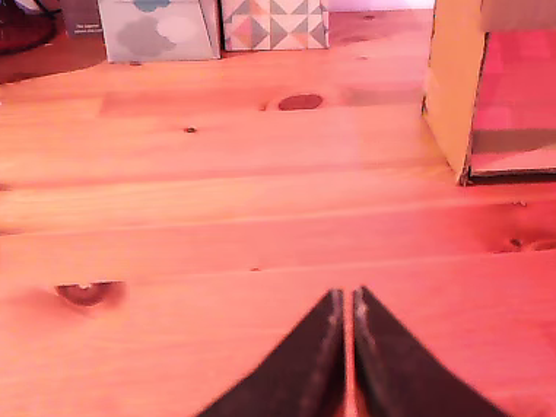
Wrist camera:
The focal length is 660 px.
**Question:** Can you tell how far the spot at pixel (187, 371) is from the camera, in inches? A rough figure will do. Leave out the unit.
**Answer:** 12

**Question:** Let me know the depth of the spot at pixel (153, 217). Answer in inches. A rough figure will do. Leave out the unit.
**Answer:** 16

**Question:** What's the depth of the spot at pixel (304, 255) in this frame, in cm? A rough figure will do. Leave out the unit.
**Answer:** 37

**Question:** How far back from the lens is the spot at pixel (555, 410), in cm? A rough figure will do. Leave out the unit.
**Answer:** 28

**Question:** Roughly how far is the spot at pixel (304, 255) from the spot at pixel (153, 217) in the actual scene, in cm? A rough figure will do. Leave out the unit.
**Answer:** 10

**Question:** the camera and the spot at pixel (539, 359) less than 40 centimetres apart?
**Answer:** yes

